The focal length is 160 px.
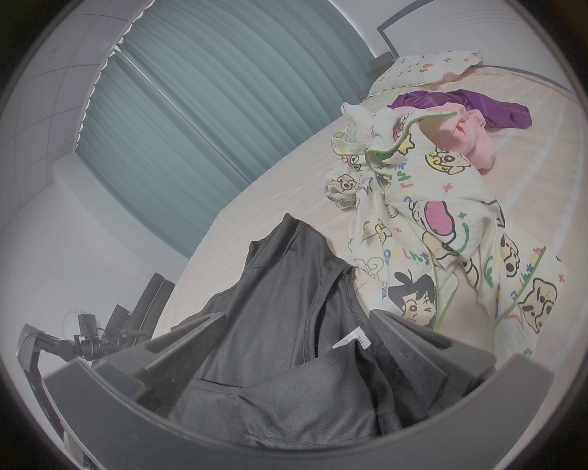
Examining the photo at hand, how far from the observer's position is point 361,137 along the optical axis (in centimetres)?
19.0

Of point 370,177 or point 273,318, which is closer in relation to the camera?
point 370,177

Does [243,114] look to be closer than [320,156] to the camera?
No

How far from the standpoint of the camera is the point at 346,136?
22.2 cm

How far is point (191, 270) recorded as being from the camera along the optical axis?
698mm

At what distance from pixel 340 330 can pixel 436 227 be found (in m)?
0.12

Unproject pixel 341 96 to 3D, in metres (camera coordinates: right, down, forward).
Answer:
(0.430, -1.225, 1.094)

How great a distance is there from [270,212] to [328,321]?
380mm

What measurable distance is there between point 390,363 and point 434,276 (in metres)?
0.08

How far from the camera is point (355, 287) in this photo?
6.46 inches

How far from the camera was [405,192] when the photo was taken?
4.68 inches

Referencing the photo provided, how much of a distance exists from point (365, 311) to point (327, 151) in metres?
0.56

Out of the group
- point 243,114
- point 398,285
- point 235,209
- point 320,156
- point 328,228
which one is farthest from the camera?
point 243,114

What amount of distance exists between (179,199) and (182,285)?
1484 millimetres

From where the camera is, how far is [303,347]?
0.470ft

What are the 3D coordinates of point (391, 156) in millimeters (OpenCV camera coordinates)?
(101, -81, 137)

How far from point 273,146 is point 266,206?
3.595 ft

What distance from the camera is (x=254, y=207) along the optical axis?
65.2cm

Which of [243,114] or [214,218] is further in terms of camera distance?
[214,218]

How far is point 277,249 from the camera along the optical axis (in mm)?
287

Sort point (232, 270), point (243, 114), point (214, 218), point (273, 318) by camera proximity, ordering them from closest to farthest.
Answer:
point (273, 318)
point (232, 270)
point (243, 114)
point (214, 218)

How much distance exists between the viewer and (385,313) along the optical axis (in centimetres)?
7.8

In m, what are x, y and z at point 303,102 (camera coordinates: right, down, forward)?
(0.086, -1.144, 1.128)
